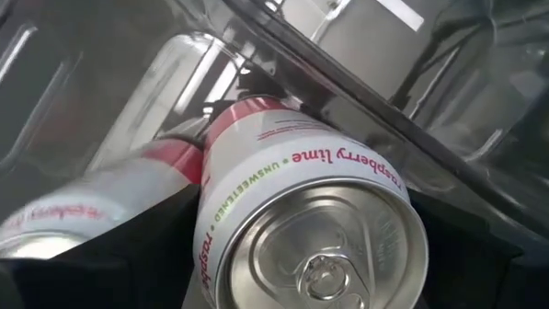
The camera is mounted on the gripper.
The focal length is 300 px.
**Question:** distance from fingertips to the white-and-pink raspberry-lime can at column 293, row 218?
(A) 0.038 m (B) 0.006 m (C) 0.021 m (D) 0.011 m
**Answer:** (A)

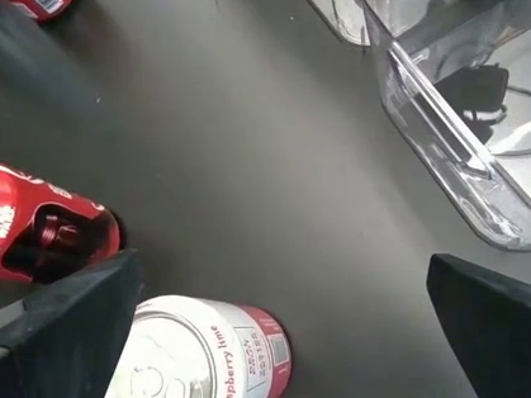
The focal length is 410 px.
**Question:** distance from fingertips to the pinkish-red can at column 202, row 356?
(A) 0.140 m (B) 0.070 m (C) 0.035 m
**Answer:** (B)

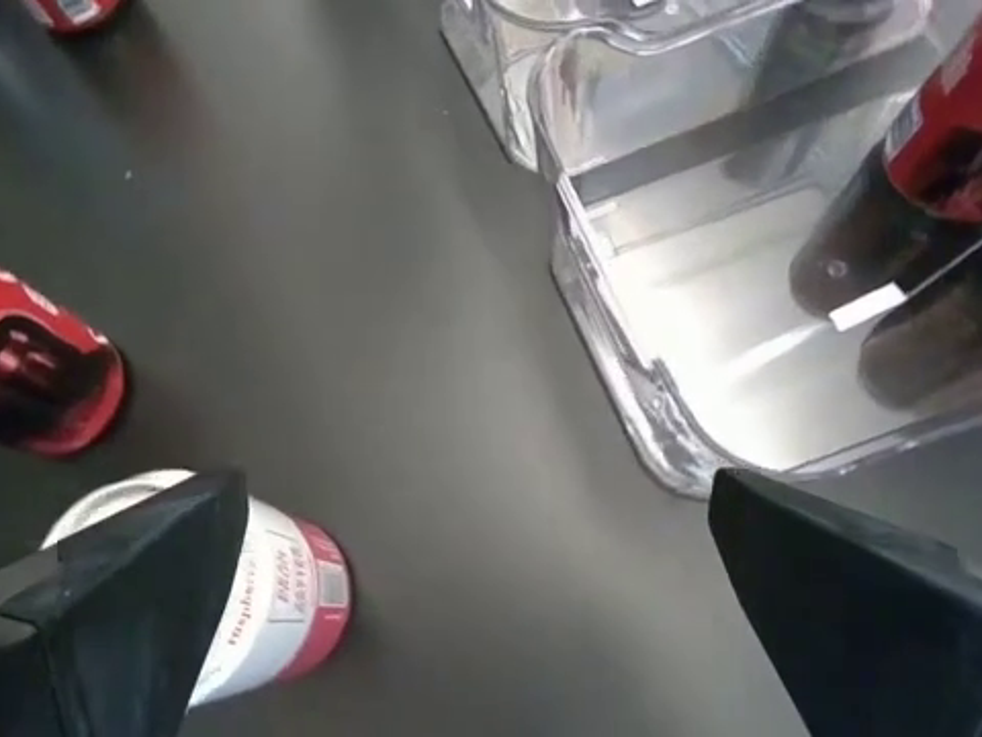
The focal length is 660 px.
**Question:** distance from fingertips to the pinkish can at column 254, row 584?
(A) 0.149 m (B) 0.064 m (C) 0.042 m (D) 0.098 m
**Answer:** (D)

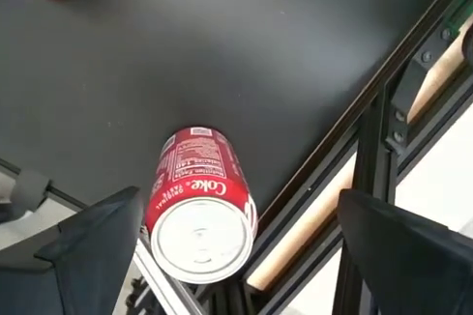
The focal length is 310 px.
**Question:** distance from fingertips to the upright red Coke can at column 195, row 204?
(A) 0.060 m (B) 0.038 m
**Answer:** (A)

